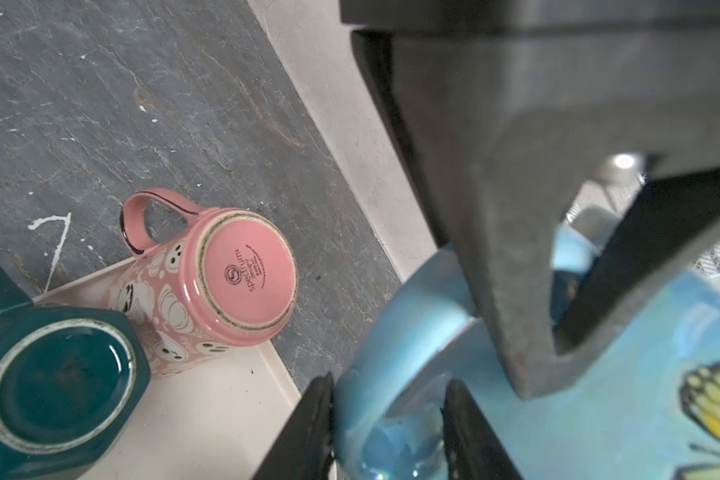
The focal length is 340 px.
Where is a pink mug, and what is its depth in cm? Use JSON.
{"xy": [206, 292], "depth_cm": 19.5}
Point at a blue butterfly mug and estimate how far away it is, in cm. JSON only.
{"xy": [699, 415], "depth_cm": 7.4}
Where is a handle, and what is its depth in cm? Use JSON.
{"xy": [138, 239], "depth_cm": 26.8}
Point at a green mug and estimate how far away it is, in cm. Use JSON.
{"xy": [36, 383], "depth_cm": 13.5}
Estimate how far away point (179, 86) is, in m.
0.391
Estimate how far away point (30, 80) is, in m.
0.275
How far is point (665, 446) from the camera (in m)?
0.075
